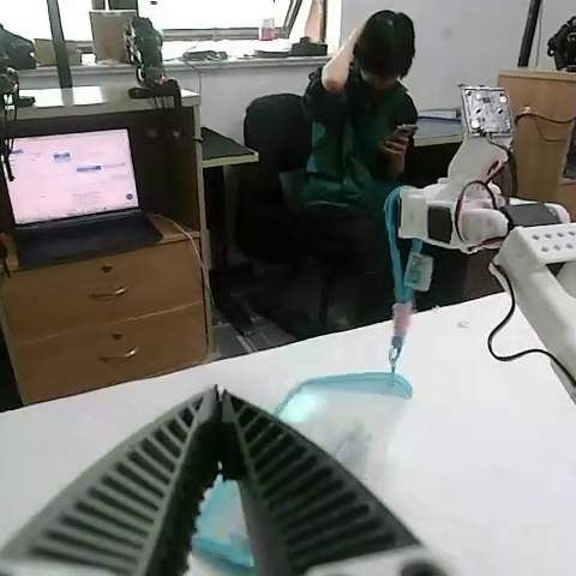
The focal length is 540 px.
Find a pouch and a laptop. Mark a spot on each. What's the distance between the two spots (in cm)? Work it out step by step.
Pouch: pixel (352, 420), depth ≈ 58.7 cm
Laptop: pixel (72, 180), depth ≈ 158.6 cm
Offset across the image ≈ 77.7 cm
Depth offset = 158.6 - 58.7 = 99.9 cm
Straight-line distance = sqrt(offset across the image^2 + depth offset^2) = sqrt(77.7^2 + 99.9^2) = 126.6 cm
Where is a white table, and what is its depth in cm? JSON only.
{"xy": [23, 469], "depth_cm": 54.4}
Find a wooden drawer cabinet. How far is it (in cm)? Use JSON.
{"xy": [107, 330], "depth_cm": 154.1}
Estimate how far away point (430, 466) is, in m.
0.517
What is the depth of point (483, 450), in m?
0.533
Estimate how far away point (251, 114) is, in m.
2.554
